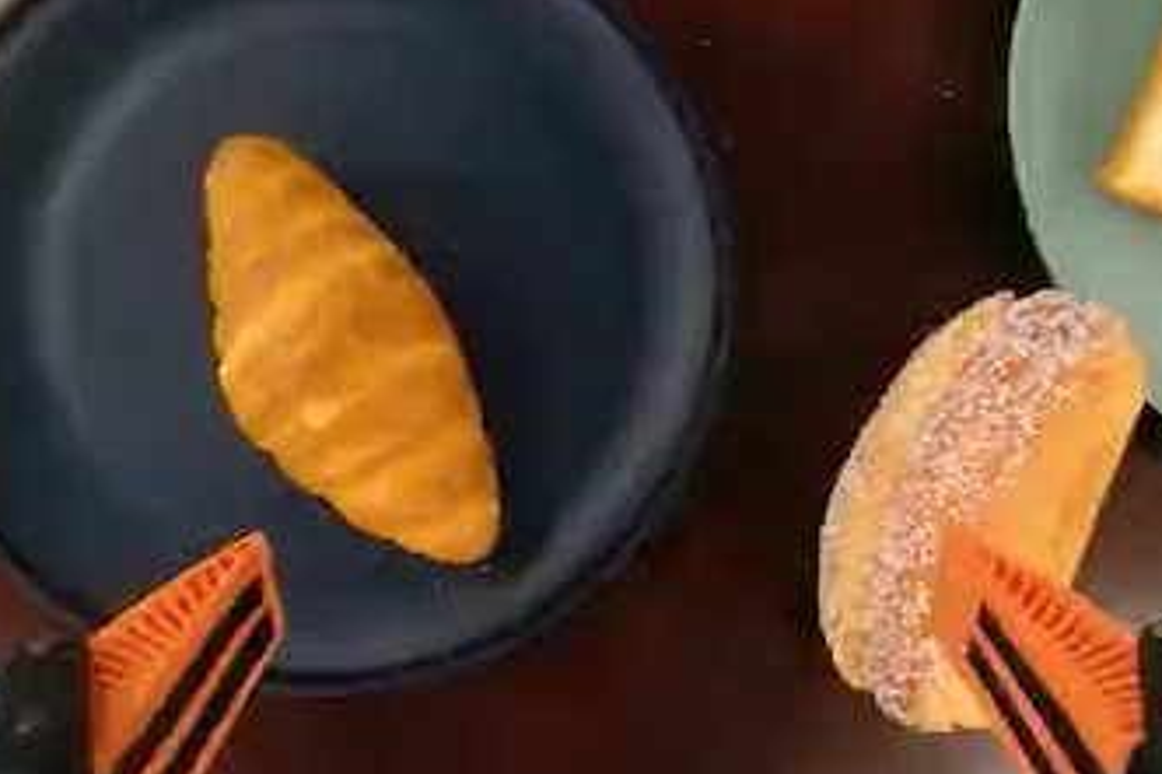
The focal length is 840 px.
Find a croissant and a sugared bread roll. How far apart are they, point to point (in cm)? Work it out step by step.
Croissant: at (334, 337), depth ~ 23.3 cm
Sugared bread roll: at (1002, 425), depth ~ 23.3 cm
Gap across the image ~ 18.7 cm
Depth gap = 23.3 - 23.3 = 0.0 cm
Total distance = sqrt(gap across the image**2 + depth gap**2) = sqrt(18.7**2 + 0.0**2) = 18.7 cm
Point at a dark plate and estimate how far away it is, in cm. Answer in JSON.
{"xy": [379, 26], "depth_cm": 27.8}
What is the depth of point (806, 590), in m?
0.288
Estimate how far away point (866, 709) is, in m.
0.288
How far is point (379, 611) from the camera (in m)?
0.268
